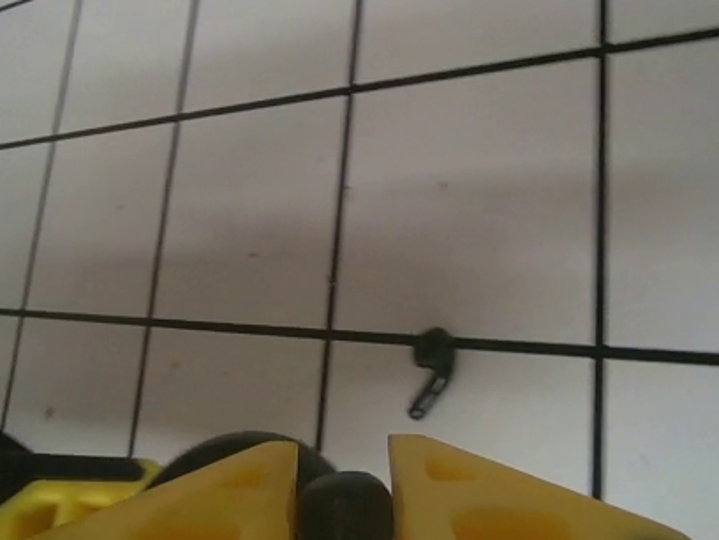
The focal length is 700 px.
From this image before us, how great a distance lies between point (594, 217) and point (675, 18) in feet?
0.228

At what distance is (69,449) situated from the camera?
1.098 ft

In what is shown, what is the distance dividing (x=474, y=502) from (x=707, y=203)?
17.0cm

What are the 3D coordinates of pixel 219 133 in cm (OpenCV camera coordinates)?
(-6.5, -6.4, 31.8)

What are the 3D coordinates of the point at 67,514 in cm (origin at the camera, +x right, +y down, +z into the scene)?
(-6.6, 5.5, 15.8)

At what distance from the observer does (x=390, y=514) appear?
3.89 inches

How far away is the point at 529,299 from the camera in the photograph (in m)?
0.233

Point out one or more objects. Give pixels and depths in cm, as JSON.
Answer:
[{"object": "black earbud", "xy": [346, 532], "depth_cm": 9.8}]

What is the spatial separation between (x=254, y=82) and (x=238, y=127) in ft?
0.073

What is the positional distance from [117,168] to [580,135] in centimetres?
23.3

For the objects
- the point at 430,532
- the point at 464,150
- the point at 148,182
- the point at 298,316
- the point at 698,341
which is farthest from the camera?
the point at 148,182

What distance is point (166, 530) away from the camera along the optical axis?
0.071 m

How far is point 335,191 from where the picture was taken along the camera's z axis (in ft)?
0.917

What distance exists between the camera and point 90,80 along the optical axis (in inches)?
14.87

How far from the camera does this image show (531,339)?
23.1 cm

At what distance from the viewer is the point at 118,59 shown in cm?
36.8

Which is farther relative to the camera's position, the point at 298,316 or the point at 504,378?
the point at 298,316

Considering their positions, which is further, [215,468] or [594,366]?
[594,366]
